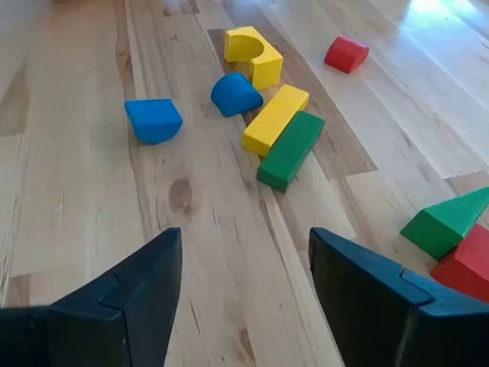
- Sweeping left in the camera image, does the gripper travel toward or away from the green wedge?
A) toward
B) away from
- B
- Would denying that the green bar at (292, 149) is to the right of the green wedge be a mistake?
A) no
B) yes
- A
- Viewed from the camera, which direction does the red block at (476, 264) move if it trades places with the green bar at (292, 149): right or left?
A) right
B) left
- B
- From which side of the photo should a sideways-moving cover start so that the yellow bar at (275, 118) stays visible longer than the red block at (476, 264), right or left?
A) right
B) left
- A
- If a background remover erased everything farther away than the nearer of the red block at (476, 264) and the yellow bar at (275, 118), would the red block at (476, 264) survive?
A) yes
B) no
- A
